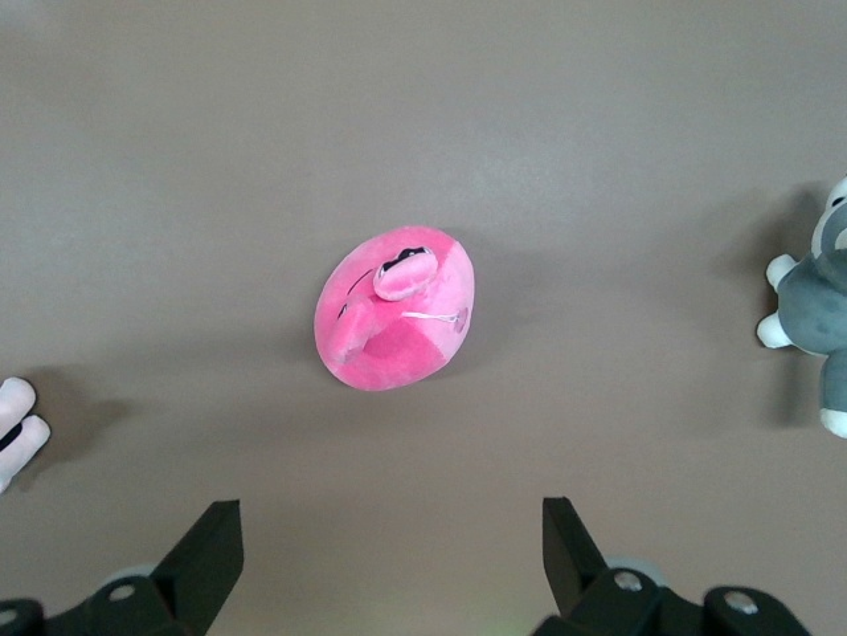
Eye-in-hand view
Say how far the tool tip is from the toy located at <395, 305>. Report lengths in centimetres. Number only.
30.0
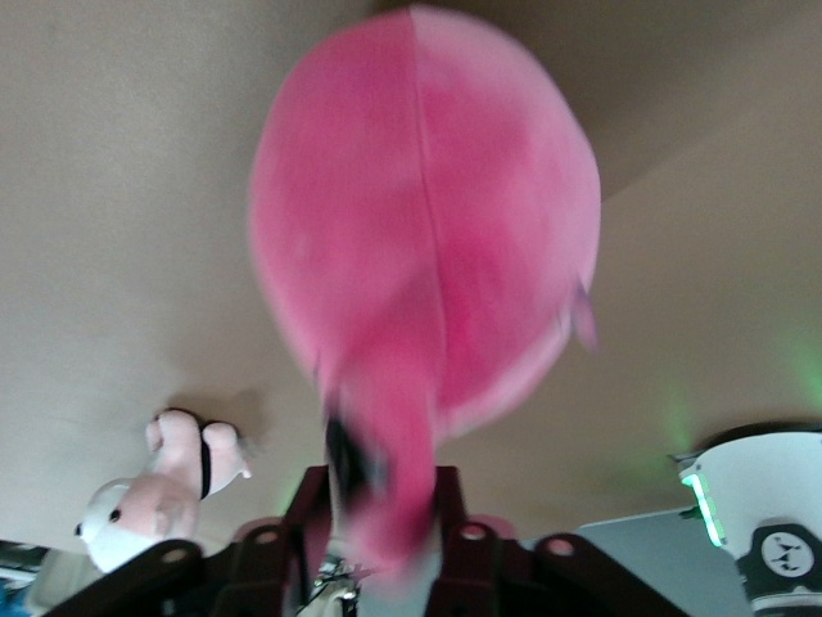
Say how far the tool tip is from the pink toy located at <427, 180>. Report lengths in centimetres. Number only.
10.1
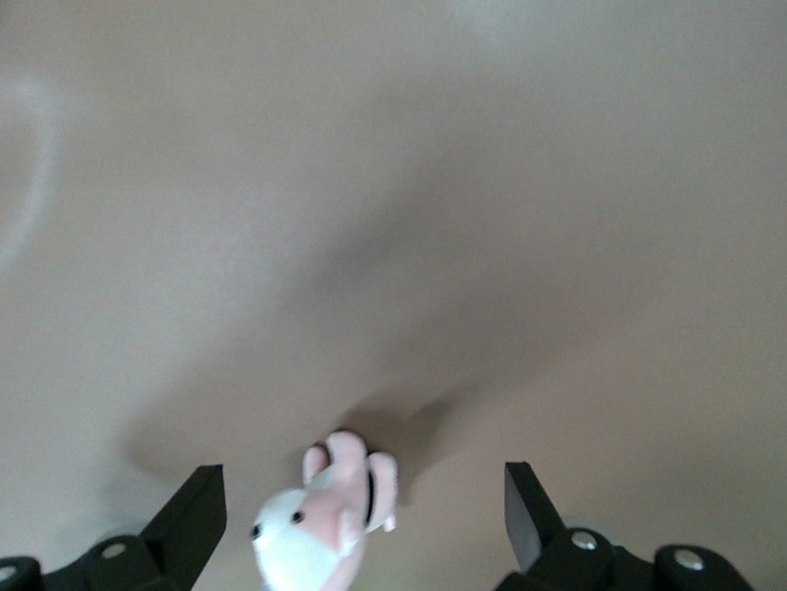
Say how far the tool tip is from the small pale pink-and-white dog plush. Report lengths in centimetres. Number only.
34.0
